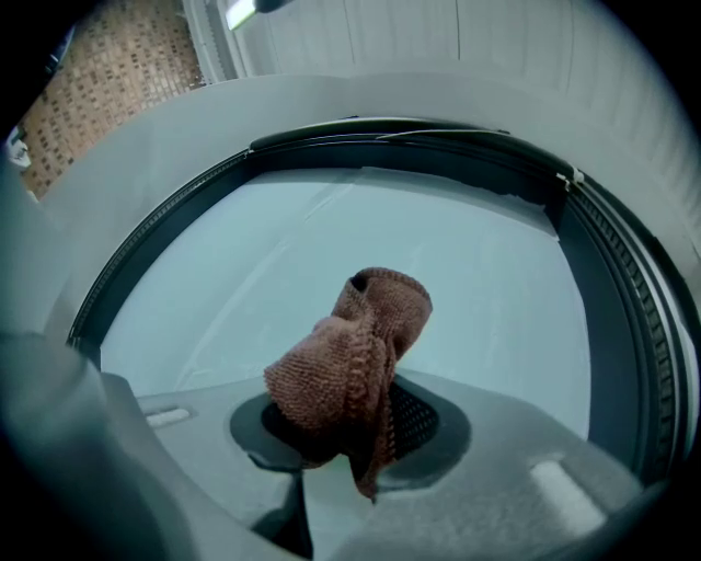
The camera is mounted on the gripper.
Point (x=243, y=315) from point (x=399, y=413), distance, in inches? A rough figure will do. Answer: 7 in
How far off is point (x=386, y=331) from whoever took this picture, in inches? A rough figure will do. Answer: 3 in
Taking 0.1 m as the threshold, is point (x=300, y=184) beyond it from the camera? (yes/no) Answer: yes
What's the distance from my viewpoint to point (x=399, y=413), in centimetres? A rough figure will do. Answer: 7 cm
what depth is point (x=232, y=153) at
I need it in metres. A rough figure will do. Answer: 0.42 m
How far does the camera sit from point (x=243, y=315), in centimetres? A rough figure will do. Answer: 16 cm
